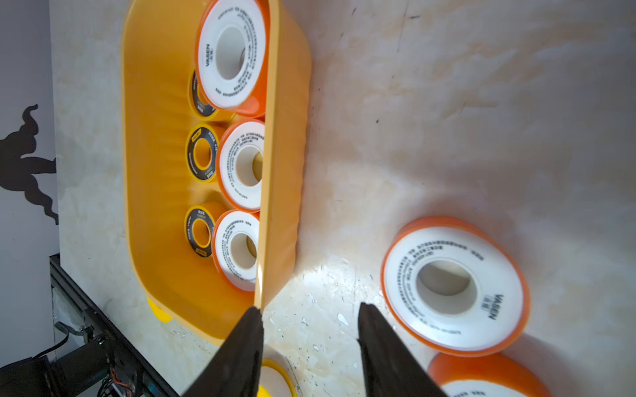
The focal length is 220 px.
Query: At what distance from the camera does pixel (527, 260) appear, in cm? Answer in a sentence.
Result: The image puts pixel (527, 260) at a depth of 13.0 centimeters.
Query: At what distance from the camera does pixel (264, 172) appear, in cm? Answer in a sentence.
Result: The image puts pixel (264, 172) at a depth of 13.3 centimeters.
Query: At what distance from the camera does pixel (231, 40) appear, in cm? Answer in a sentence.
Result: The image puts pixel (231, 40) at a depth of 16.0 centimeters.
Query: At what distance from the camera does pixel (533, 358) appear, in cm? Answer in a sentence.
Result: The image puts pixel (533, 358) at a depth of 13.3 centimeters.
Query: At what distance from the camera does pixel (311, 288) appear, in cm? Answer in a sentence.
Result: The image puts pixel (311, 288) at a depth of 20.0 centimeters.
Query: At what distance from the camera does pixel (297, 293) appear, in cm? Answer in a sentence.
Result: The image puts pixel (297, 293) at a depth of 20.7 centimeters.
